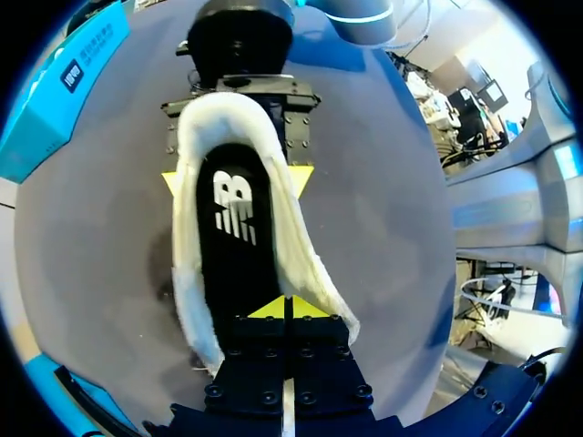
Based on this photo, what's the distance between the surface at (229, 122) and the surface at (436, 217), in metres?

0.315 m or so.

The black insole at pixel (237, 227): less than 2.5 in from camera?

No

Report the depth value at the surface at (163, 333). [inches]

Maybe 5.8 in.

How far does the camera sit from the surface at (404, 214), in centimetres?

Estimated at 22.6 cm.

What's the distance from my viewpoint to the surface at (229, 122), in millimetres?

Estimated at 78 mm.

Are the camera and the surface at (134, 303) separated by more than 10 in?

No

